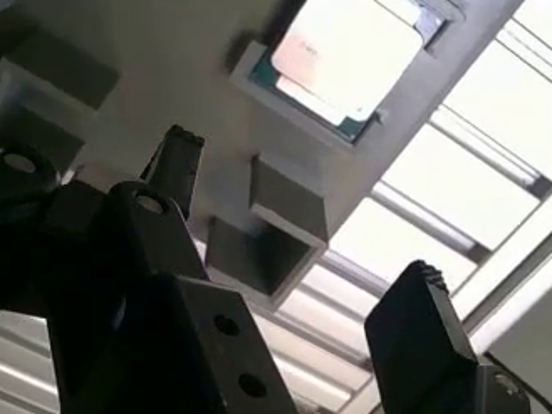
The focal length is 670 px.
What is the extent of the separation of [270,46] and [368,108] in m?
0.041

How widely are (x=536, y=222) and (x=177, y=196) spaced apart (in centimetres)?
21.6

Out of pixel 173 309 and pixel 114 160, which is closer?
pixel 173 309

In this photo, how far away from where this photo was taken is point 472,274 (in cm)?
30.4

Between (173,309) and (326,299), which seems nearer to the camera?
(173,309)

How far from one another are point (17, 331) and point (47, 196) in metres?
0.238

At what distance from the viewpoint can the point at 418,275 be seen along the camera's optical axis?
0.484 ft

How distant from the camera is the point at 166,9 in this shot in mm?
241

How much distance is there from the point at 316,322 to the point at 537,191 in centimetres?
11.6

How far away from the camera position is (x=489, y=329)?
315 millimetres

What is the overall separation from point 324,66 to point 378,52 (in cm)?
1.9

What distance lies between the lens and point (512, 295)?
30.7 cm

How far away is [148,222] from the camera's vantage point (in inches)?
4.05

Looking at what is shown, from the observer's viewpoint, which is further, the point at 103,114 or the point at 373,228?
the point at 373,228

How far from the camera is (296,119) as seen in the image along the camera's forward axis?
0.247 metres

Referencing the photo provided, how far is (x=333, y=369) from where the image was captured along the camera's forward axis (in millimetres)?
329

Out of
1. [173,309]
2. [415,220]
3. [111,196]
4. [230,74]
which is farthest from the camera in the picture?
[415,220]

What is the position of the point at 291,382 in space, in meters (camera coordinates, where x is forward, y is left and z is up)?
(0.332, -0.008, -0.089)

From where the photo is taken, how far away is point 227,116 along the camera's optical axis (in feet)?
0.852

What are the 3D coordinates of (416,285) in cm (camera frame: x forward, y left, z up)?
(14.6, -3.1, -1.7)

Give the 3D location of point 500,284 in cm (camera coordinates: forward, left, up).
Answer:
(30.8, -10.5, -3.6)

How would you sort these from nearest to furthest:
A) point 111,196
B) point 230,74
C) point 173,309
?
point 173,309
point 111,196
point 230,74
